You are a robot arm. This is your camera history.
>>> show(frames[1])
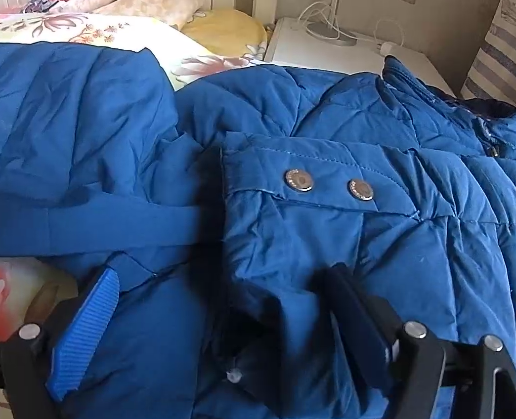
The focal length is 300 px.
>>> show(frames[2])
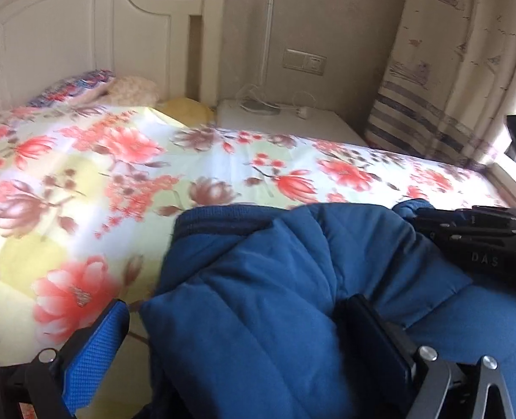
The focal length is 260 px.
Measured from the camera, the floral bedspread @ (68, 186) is 20.3 cm away.
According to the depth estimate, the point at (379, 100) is 83.1 cm from the camera.
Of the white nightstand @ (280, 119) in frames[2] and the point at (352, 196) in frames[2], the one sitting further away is the white nightstand @ (280, 119) in frames[2].
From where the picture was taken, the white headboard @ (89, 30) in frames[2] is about 68.6 cm away.
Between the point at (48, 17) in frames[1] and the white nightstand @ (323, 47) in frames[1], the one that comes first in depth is the point at (48, 17) in frames[1].
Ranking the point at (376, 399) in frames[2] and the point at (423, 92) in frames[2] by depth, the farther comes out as the point at (423, 92) in frames[2].
